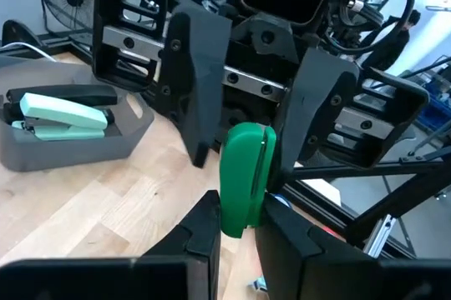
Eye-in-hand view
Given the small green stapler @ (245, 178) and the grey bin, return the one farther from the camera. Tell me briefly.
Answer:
The grey bin is further.
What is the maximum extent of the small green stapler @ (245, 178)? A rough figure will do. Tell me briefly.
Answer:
4 centimetres, roughly.
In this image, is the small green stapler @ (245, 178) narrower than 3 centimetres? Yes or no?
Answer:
yes
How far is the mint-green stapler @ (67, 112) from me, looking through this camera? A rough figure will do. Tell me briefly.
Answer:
36 centimetres, roughly.
